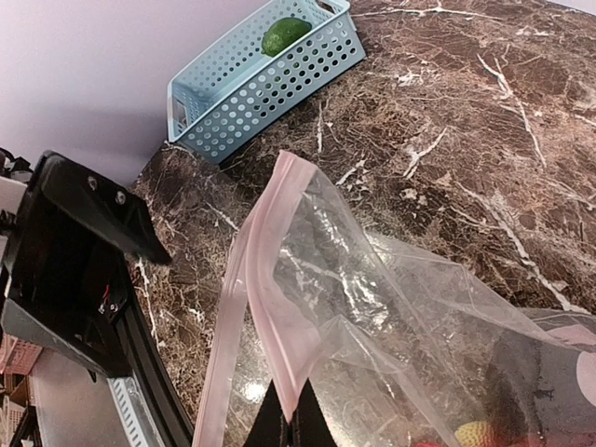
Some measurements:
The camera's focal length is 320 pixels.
Where along the depth axis is the spot at pixel (68, 42), counting from the camera?
=> 0.430 metres
Determine whether the spot at pixel (558, 254) is positioned farther from the camera than the spot at pixel (45, 222). Yes or no?
=> Yes
Depth of the spot at pixel (20, 146) from the viewer?
=> 0.473 metres
The spot at pixel (213, 135) is how far from the spot at pixel (558, 254)?
=> 0.407 metres
Tell me the distance from the camera to the spot at pixel (211, 20).
=> 0.569 metres
